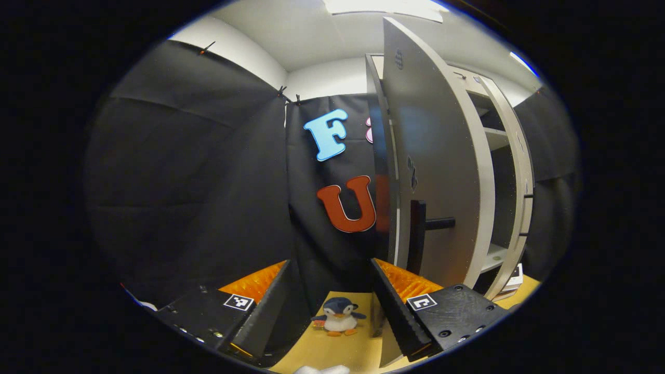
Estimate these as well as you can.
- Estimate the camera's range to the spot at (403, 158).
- I'd say 30.0 centimetres.
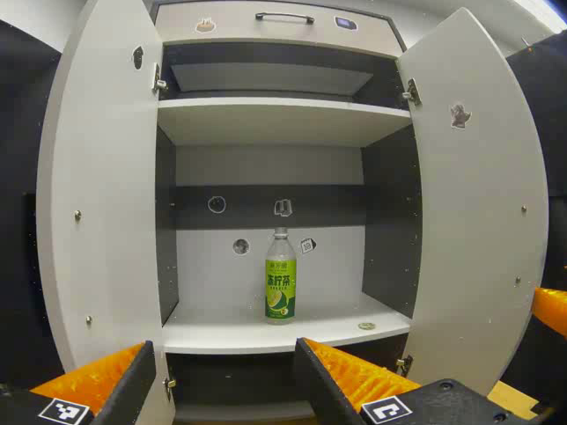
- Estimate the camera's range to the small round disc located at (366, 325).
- I'd say 53.2 centimetres.
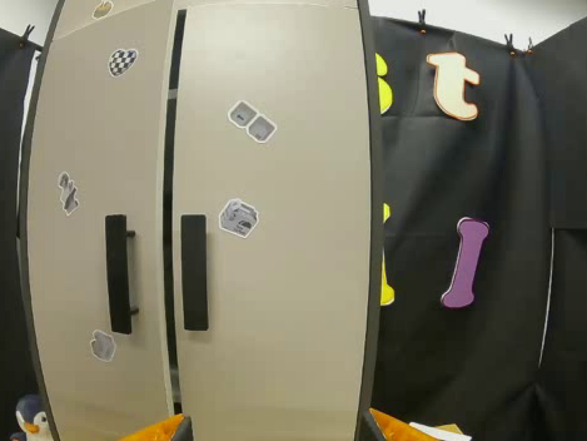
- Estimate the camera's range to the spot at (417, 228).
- I'd say 102.6 centimetres.
